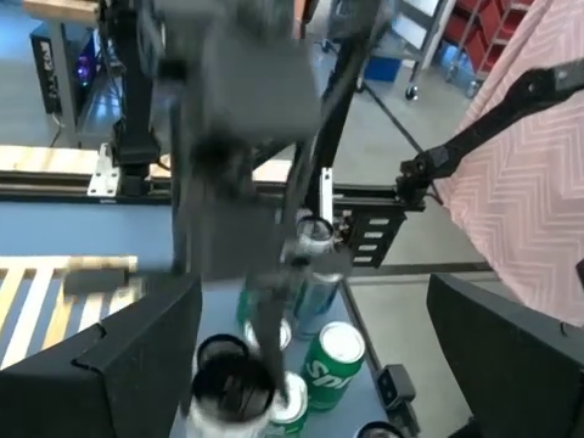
**Which sits in front relative to the camera, the spot at pixel column 459, row 50 or the spot at pixel column 44, row 415?**
spot at pixel column 44, row 415

**If I drew a straight line from the spot at pixel column 68, row 214 to the spot at pixel column 459, row 50, how long would it be? Measure in centimeters.**
375.2

**Find out if the spot at pixel column 448, row 400 is farther than 350 centimetres from the camera
(Y/N)**
N

**Camera-to-spot at pixel column 459, row 45 range? Measure in centimeters.**
356.4

**What's the distance from my viewpoint to the spot at pixel column 161, row 254? Measure in centimeters.**
69.6

**how far the spot at pixel column 459, row 45 from the spot at pixel column 448, row 400
Measure in centimeters.**
316.6

**Depth-wise, how much farther is the spot at pixel column 68, row 214 than the spot at pixel column 218, row 363? Measure in centimeters.**
45.5

**The spot at pixel column 218, row 363 from the spot at pixel column 161, row 254, distance? Measure in centimeters.**
46.6

